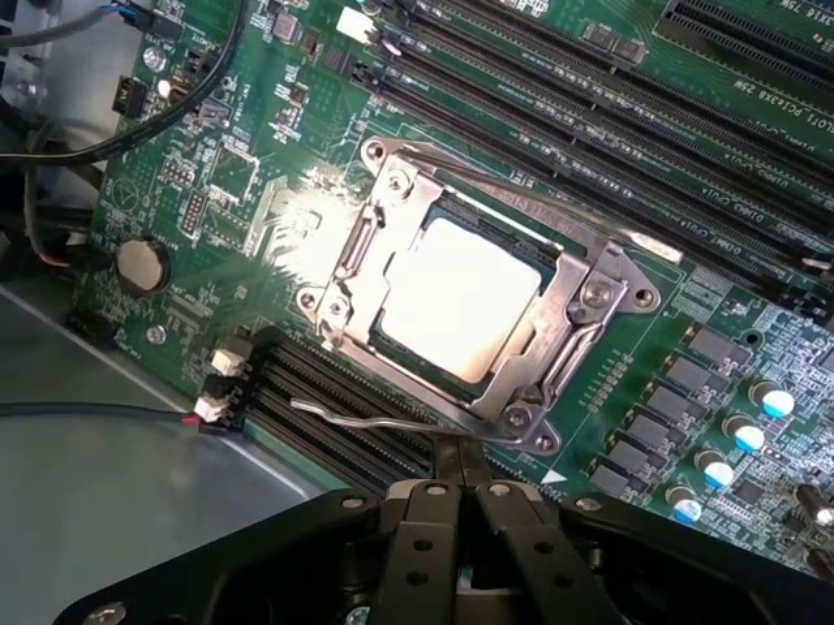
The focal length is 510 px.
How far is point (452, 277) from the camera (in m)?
0.158
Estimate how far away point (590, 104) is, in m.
0.144
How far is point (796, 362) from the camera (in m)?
0.144
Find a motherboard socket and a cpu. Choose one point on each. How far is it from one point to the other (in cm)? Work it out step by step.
Motherboard socket: pixel (369, 222), depth ≈ 16.3 cm
Cpu: pixel (459, 293), depth ≈ 15.9 cm
Gap across the image ≈ 3.6 cm
Depth gap = 16.3 − 15.9 = 0.4 cm
Straight-line distance = √(gap across the image² + depth gap²) = √(3.6² + 0.4²) = 3.6 cm
